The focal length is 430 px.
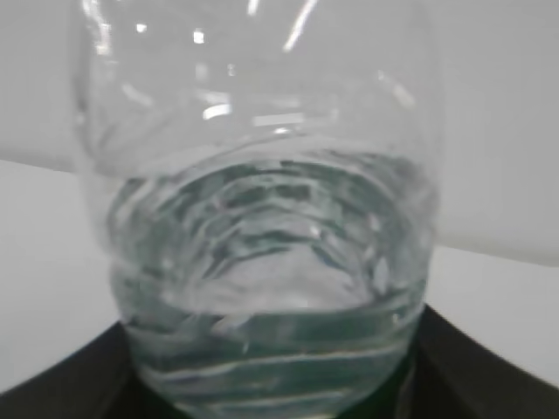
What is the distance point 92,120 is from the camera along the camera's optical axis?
1.368ft

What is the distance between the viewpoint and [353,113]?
1.126 feet

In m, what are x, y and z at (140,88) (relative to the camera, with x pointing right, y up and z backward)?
(-0.127, 0.094, -0.387)

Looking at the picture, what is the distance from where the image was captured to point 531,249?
36.3cm

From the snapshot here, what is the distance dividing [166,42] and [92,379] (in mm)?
334

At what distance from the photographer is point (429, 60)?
0.32m

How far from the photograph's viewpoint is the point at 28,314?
309 mm

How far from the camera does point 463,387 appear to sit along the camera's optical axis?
0.07 metres

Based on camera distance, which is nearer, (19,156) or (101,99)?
(101,99)

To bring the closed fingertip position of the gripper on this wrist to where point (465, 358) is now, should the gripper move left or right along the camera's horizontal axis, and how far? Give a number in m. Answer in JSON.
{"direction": "right", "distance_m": 0.033}

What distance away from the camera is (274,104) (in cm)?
35.4

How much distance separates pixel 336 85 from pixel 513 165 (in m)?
0.15

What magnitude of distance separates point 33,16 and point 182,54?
0.20 metres

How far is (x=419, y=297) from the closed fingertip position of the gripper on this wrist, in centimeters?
23.6

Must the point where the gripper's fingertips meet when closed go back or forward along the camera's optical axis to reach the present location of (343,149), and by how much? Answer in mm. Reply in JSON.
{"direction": "forward", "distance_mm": 232}

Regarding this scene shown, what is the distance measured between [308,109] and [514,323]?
215mm

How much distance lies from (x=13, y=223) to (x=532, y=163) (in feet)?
1.54

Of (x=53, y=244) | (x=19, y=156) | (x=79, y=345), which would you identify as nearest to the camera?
(x=79, y=345)

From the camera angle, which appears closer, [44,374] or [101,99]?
[44,374]

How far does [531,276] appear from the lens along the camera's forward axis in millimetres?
340

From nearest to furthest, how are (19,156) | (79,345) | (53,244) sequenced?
(79,345)
(53,244)
(19,156)

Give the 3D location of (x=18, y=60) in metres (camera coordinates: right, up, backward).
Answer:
(-0.292, 0.148, -0.480)

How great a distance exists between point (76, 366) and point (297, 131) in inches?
11.83

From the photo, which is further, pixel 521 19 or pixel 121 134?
pixel 121 134

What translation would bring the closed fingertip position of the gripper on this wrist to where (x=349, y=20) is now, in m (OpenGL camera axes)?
(0.050, 0.150, -0.189)

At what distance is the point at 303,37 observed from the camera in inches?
12.71

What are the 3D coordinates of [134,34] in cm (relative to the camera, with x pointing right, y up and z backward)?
(-12.4, 13.5, -36.5)
